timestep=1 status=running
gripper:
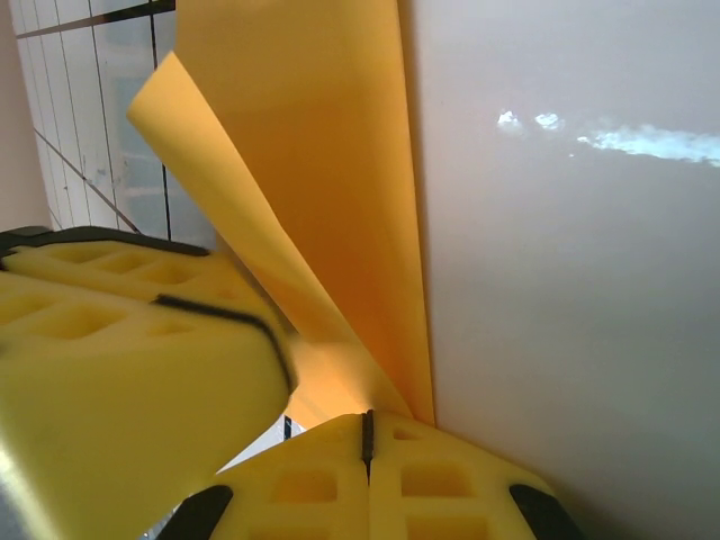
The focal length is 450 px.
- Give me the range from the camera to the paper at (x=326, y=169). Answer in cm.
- 8.5 centimetres or so.
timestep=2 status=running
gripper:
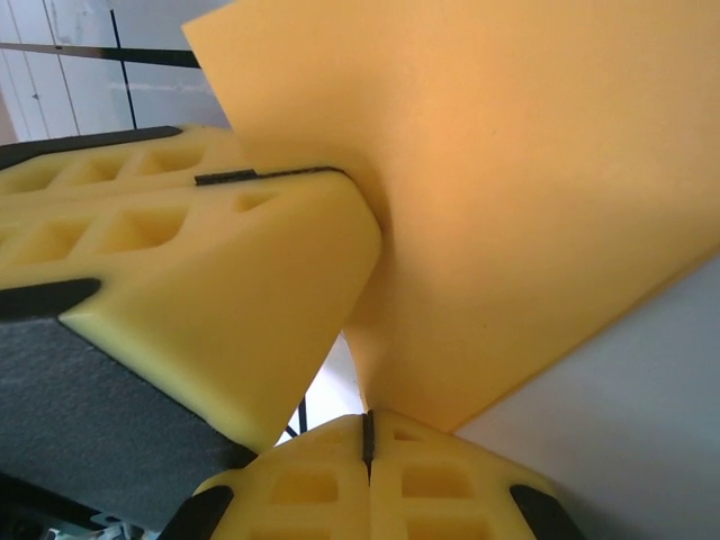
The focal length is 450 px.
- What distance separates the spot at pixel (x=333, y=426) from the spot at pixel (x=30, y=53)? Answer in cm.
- 31.4 centimetres
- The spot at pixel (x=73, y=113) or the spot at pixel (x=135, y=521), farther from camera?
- the spot at pixel (x=73, y=113)
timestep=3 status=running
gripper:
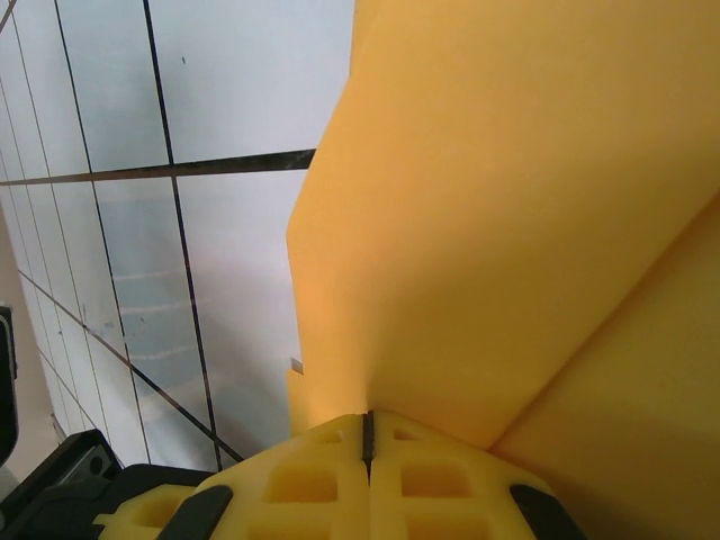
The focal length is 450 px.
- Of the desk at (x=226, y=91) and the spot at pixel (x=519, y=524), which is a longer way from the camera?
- The desk at (x=226, y=91) lies farther out.
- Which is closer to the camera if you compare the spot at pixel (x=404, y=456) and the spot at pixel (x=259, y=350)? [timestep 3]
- It looks like the spot at pixel (x=404, y=456) is nearer.
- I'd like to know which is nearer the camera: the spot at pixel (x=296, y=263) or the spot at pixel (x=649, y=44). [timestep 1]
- The spot at pixel (x=649, y=44) is the nearer one.
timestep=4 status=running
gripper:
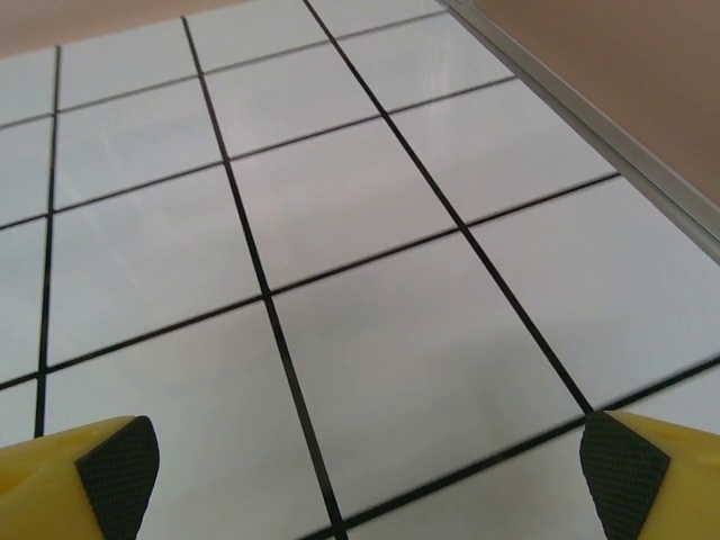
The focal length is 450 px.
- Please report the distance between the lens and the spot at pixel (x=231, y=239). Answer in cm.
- That's 22.8 centimetres.
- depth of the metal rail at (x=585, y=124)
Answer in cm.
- I'd say 26.1 centimetres.
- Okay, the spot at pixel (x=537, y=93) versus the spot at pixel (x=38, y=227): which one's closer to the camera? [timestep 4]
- The spot at pixel (x=38, y=227).
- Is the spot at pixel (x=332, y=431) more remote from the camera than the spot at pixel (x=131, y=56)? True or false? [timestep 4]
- false
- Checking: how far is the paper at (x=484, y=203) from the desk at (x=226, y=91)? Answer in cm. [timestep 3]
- Best guess: 7.9 centimetres.
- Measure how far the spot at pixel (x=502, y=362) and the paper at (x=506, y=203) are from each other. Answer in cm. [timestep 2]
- It's about 2.4 centimetres.
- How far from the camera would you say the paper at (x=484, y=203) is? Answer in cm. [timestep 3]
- Estimated at 6.3 centimetres.
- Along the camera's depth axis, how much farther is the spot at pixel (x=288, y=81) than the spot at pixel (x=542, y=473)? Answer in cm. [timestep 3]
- Roughly 2.5 centimetres farther from the camera.
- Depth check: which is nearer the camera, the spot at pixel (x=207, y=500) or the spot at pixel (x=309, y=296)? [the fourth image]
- the spot at pixel (x=207, y=500)
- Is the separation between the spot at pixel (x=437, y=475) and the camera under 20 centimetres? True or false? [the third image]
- true
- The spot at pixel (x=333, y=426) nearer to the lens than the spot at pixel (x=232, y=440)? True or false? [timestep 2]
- false
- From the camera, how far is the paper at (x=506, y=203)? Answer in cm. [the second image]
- Maybe 5.7 centimetres.
